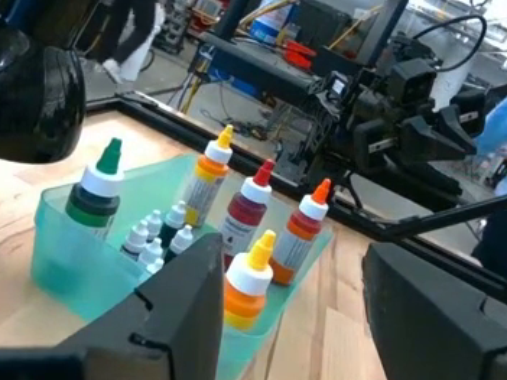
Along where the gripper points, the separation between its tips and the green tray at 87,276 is 7.4 inches.
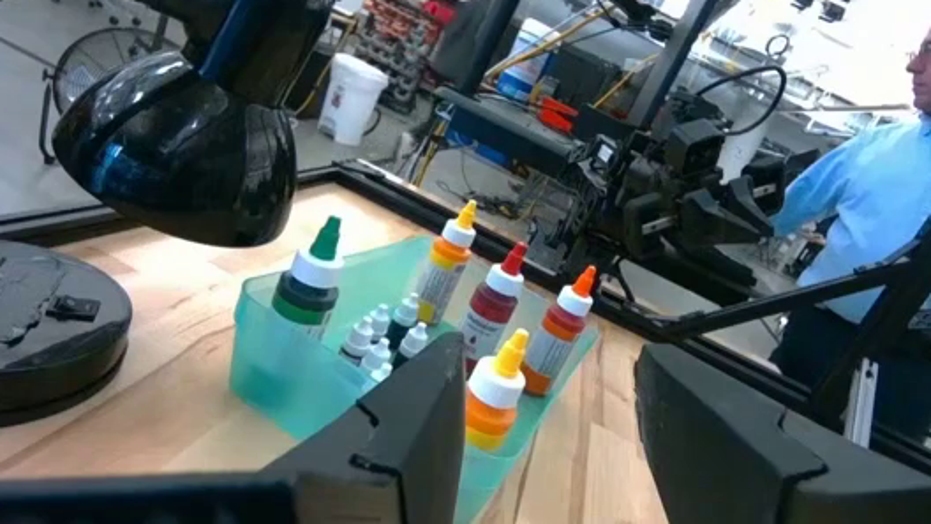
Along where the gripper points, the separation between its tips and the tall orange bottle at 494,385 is 6.4 inches.
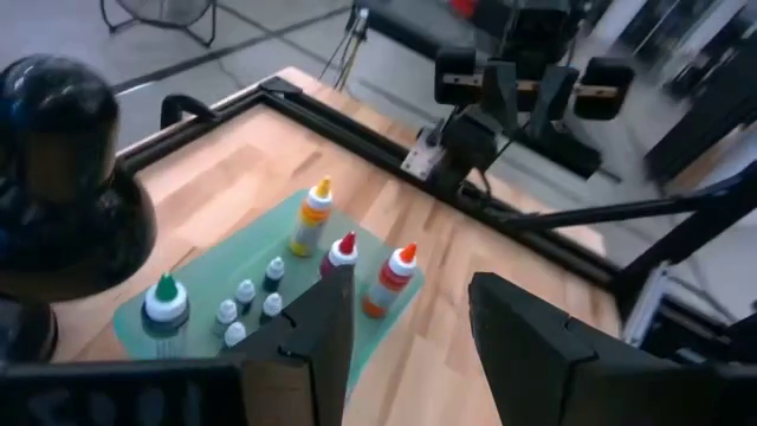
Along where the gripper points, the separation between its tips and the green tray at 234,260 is 11.8 inches.
